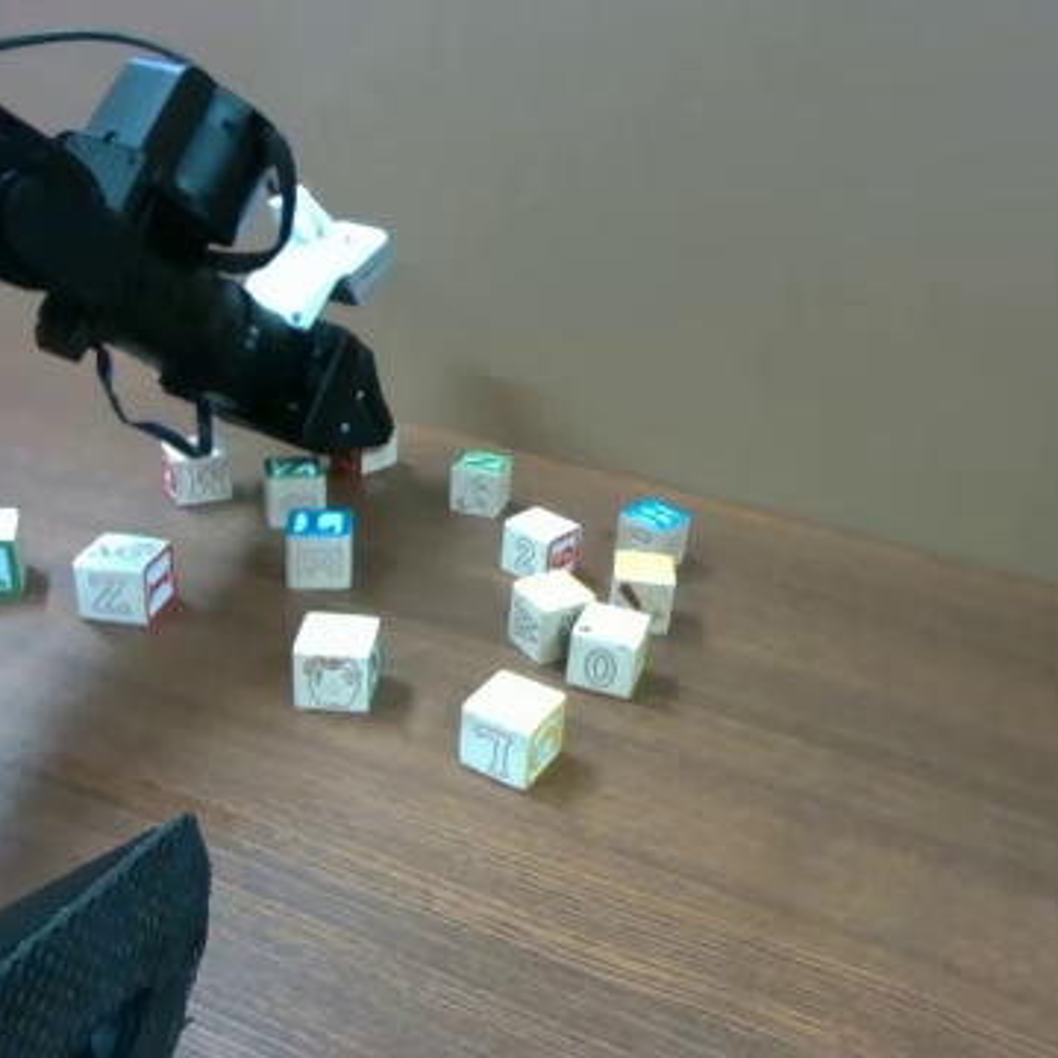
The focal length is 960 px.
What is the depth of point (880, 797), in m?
0.39
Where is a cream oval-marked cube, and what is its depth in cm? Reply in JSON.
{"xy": [506, 739], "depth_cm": 35.8}
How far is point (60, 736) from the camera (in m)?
0.35
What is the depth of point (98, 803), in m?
0.33
